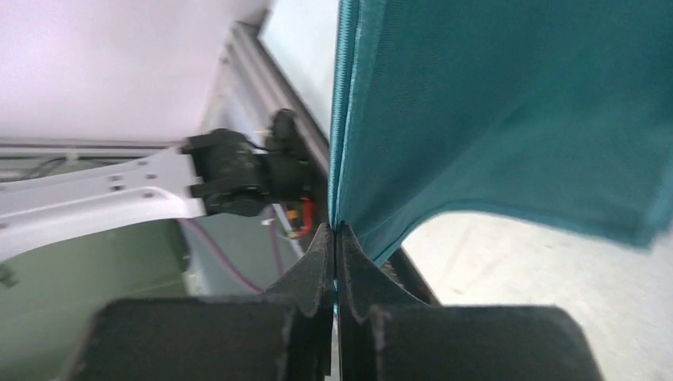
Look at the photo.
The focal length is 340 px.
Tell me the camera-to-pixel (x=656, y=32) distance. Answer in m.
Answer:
About 0.185 m
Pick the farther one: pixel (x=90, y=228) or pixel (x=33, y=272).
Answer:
Pixel (x=33, y=272)
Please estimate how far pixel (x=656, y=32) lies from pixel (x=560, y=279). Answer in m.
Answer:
About 0.163 m
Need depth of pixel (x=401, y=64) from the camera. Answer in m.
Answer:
About 0.129 m
